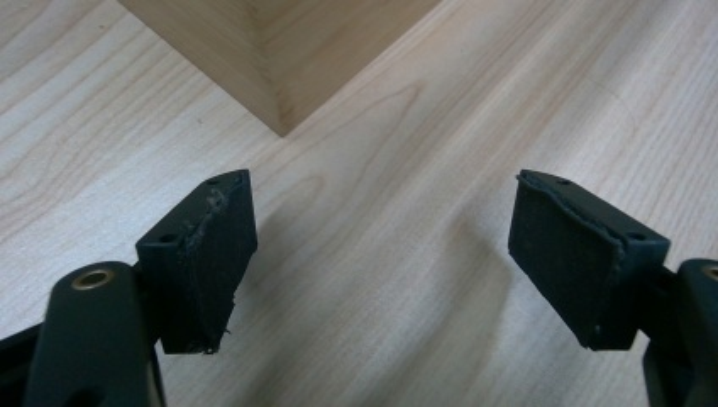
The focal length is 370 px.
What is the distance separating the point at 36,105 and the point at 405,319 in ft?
0.424

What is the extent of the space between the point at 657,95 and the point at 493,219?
3.43 inches

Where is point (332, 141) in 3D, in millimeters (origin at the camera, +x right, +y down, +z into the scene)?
(-8, -20, 117)

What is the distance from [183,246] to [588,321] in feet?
0.236

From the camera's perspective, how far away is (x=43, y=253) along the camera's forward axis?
3.84 inches

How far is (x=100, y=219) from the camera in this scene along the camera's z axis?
10.2 cm

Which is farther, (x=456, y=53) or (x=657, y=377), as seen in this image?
(x=456, y=53)

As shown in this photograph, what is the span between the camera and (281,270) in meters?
0.101

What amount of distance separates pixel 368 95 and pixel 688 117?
118 mm

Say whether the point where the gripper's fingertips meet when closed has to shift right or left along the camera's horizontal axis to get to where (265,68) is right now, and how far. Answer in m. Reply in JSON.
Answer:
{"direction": "left", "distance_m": 0.027}

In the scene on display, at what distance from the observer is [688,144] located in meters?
0.129

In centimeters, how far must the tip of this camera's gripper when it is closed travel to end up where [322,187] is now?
1.6

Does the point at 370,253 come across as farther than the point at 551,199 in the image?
Yes

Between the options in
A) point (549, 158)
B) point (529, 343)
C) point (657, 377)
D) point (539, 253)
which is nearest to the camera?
point (657, 377)

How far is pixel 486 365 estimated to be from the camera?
9.7 cm

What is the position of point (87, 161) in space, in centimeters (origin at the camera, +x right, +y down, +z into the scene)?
(-8.0, -1.2, 10.8)

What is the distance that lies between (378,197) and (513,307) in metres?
0.049

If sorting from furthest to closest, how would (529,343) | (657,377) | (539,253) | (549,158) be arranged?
(549,158) > (529,343) > (539,253) > (657,377)

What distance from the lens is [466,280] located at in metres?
0.104

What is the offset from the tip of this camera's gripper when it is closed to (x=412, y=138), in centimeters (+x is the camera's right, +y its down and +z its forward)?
(1.3, -1.7, 1.2)

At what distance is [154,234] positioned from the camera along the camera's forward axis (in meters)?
0.062

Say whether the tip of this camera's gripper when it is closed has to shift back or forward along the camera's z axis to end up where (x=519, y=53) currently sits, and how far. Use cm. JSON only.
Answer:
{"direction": "forward", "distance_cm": 3.0}

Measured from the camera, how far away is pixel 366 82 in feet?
0.415

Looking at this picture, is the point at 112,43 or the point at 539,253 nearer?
the point at 539,253

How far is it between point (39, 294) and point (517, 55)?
168 millimetres

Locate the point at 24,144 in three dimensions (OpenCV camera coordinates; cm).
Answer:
(-9.9, -1.7, 10.8)

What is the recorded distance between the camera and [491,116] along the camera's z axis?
126mm
